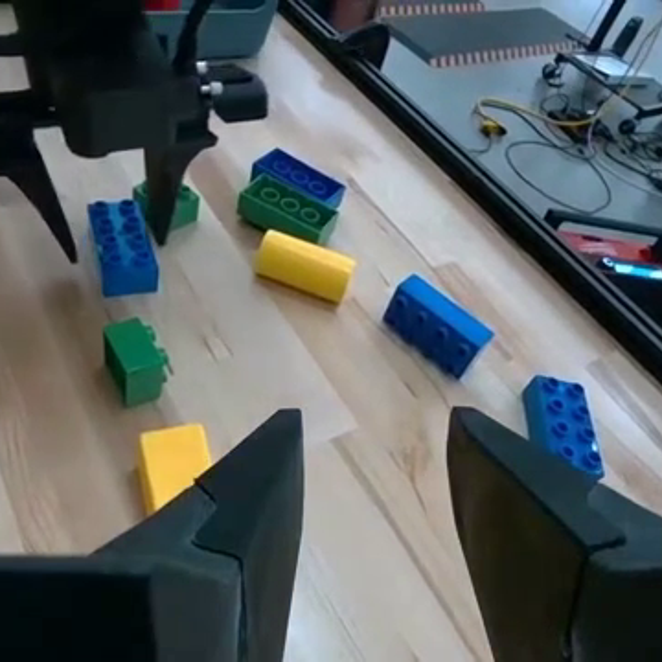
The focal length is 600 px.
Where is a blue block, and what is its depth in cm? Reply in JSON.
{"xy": [431, 322], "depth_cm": 36.9}
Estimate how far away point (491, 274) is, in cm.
45.7
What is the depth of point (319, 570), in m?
0.28
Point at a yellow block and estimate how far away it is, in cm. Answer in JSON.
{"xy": [296, 263], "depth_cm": 38.0}
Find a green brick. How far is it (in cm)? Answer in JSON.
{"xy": [276, 208], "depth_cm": 42.3}
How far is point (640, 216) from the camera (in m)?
2.53
